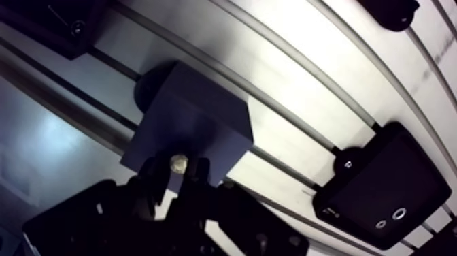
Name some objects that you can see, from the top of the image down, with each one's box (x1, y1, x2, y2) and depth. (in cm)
1. dark blue box: [121, 62, 253, 186], 17.1 cm
2. silver ring: [392, 208, 407, 220], 31.4 cm

